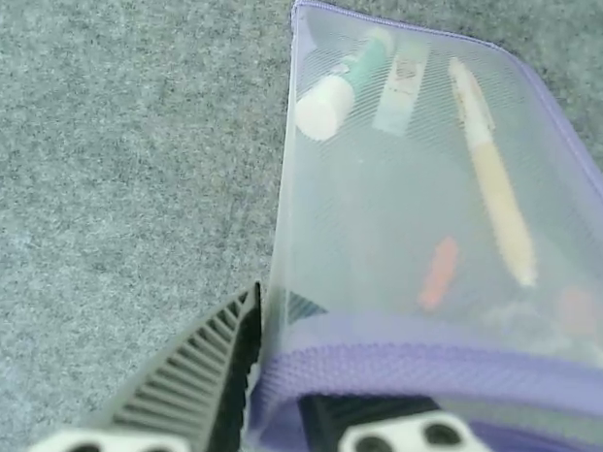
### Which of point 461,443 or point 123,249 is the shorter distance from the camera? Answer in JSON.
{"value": "point 461,443"}

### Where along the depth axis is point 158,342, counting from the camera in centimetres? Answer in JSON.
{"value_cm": 24.9}

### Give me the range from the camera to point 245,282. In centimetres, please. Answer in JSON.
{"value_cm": 24.8}

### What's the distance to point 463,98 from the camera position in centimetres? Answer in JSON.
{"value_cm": 22.4}

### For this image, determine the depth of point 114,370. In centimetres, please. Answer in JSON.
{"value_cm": 24.9}

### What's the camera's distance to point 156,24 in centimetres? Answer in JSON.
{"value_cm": 23.4}

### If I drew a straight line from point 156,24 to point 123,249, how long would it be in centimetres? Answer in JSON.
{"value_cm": 12.3}

